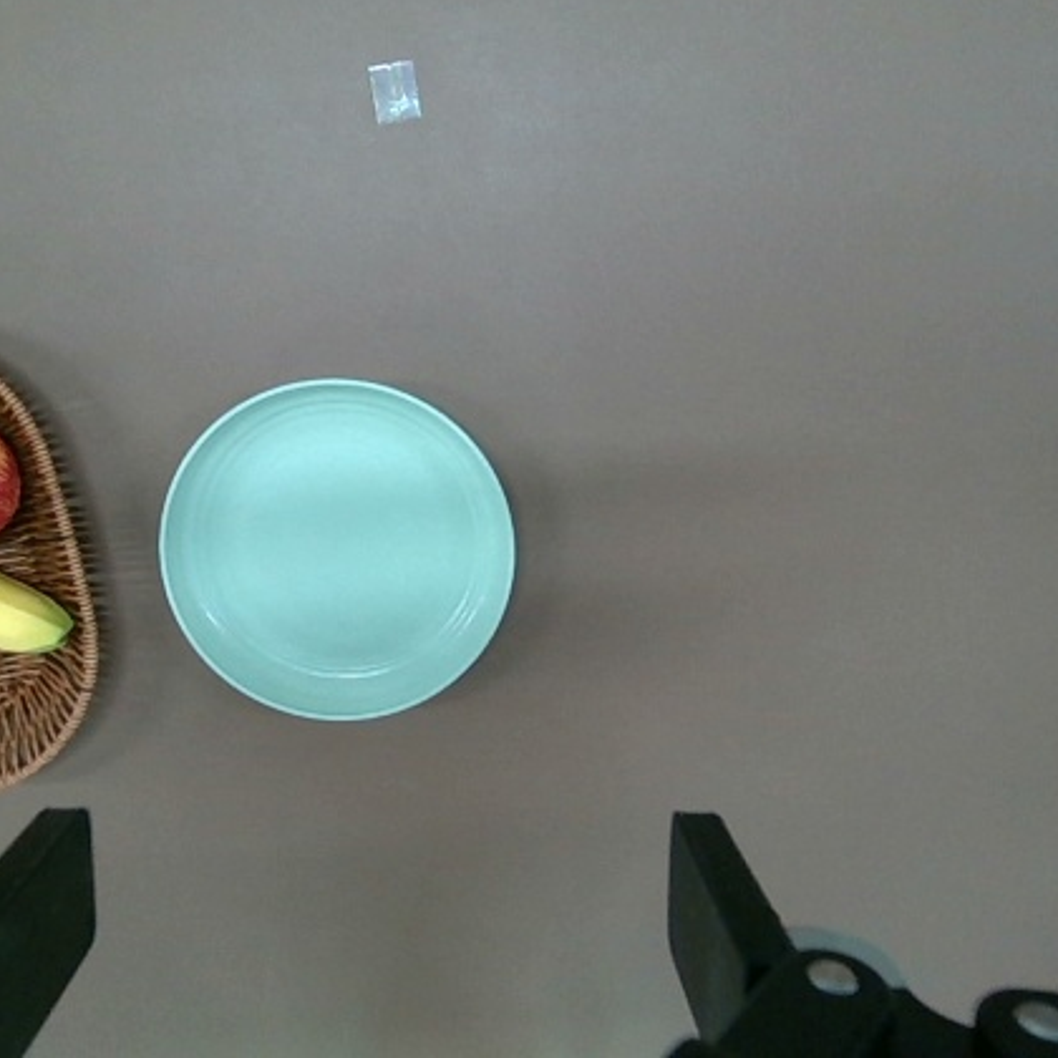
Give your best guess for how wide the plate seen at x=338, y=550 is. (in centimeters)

Probably around 19.8 centimeters.

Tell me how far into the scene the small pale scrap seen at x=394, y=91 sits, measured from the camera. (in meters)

It's about 0.518 meters away.

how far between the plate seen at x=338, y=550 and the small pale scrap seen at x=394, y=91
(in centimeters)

About 25.4 centimeters apart.

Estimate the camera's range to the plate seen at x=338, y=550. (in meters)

Depth: 0.563 meters.

